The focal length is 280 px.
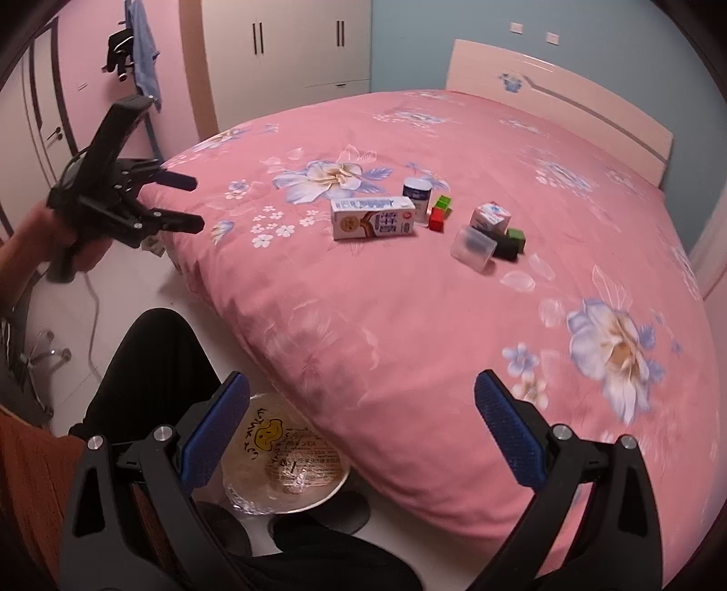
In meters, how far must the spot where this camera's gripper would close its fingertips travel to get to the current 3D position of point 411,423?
0.152

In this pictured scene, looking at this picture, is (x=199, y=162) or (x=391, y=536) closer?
(x=391, y=536)

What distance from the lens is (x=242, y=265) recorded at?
374 millimetres

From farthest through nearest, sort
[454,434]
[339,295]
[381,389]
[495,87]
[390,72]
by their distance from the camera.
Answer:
[390,72] → [495,87] → [339,295] → [381,389] → [454,434]

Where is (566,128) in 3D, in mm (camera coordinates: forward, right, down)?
(1243, 1408, -1161)

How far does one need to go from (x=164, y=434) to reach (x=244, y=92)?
216.7 cm

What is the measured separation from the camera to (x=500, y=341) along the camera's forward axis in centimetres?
28.3

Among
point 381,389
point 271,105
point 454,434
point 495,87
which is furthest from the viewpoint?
point 271,105

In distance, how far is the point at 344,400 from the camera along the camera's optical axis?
0.922ft

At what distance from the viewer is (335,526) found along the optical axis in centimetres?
52.4

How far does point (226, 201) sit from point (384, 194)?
1.002ft

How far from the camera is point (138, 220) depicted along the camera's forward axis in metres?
0.162

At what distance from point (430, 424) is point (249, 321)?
25.7 cm

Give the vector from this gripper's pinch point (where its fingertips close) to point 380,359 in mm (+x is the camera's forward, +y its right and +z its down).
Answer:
(149, 19, 26)

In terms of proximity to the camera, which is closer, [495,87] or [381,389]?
[381,389]

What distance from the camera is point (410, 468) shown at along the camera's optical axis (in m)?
0.239

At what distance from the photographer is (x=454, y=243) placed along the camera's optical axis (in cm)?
37.7

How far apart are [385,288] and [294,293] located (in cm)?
11.1

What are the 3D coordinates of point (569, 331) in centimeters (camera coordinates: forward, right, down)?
(28.8, 27.3, 4.3)

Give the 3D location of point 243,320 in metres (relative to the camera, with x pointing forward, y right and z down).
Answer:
(0.356, -0.160, 0.030)

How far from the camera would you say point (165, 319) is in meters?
0.432

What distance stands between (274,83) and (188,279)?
76.06 inches

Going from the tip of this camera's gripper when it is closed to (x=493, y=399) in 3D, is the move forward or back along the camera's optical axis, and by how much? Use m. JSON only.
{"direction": "back", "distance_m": 0.033}

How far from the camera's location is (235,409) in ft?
0.321

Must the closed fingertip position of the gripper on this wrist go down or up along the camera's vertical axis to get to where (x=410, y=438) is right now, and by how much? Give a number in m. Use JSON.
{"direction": "down", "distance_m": 0.099}

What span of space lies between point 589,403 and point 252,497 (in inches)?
21.30

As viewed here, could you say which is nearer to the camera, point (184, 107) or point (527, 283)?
point (527, 283)
